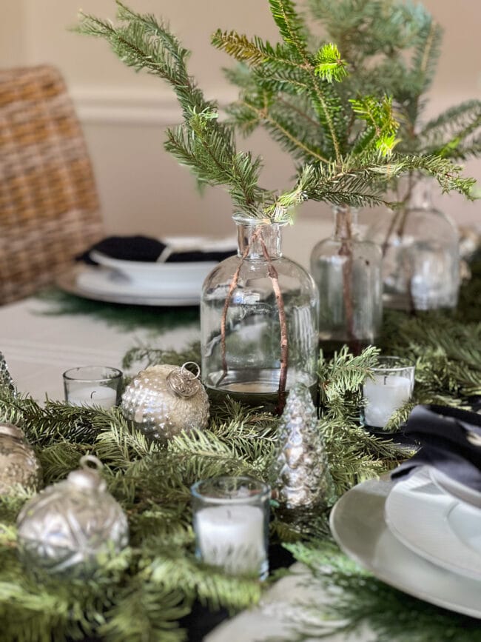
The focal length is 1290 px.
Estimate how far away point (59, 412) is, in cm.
122.3
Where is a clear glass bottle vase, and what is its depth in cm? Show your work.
Position in the image: (258, 321)
Endpoints: (257, 405), (260, 221)
Span in pixels = sqrt((260 - 257)**2 + (405 - 221)**2) = 184 px
Actual span ~ 18.1 cm
Depth = focal length * actual span / span in pixels = 1290 * 18.1 / 184 = 126.9 cm
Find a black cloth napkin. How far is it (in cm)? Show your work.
Position in the image: (148, 250)
Endpoints: (80, 255), (234, 253)
Span in pixels = sqrt((234 - 80)**2 + (255 - 253)**2) = 154 px
Actual span ~ 21.6 cm
Depth = focal length * actual span / span in pixels = 1290 * 21.6 / 154 = 180.9 cm
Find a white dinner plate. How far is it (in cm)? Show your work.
Position in the image: (120, 289)
Endpoints: (56, 279), (198, 303)
Span in pixels = sqrt((198 - 56)**2 + (303 - 279)**2) = 144 px
Actual span ~ 19.9 cm
Depth = focal length * actual span / span in pixels = 1290 * 19.9 / 144 = 178.3 cm
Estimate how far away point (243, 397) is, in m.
1.26
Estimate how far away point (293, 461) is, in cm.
109.1
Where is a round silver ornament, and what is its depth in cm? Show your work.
Position in the image: (72, 523)
Endpoints: (26, 563), (107, 491)
Span in pixels = sqrt((107 - 26)**2 + (563 - 491)**2) = 108 px
Actual span ~ 8.4 cm
Depth = focal length * actual span / span in pixels = 1290 * 8.4 / 108 = 100.3 cm
